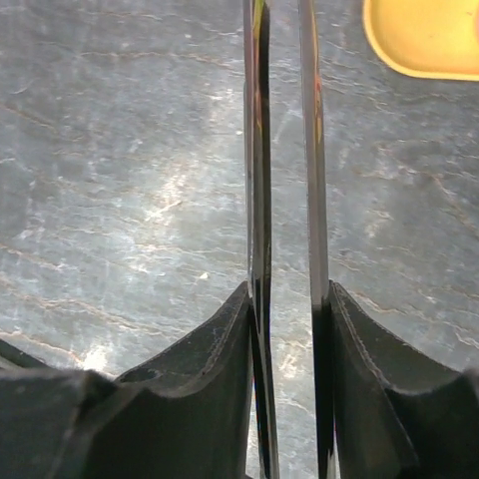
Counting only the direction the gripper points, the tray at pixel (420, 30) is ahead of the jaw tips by 0.160m.
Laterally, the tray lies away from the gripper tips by 0.073m to the right.
